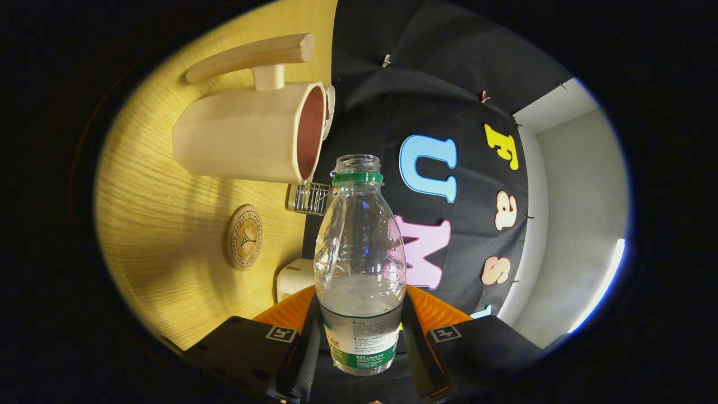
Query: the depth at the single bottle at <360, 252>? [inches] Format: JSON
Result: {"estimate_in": 3.7}
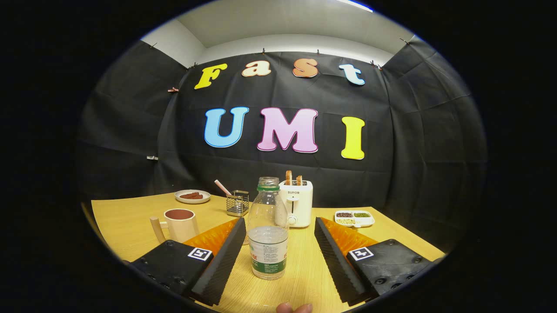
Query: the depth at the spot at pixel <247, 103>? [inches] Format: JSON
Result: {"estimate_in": 33.4}
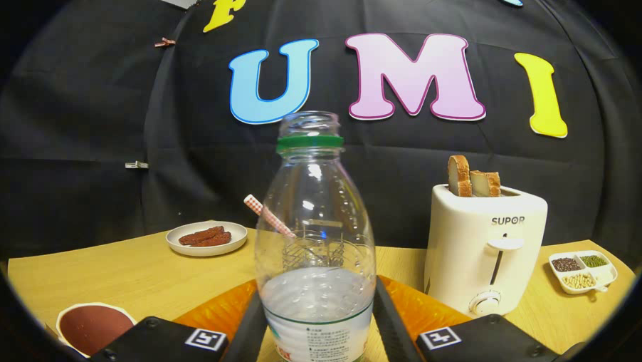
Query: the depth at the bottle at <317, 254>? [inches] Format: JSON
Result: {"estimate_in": 3.7}
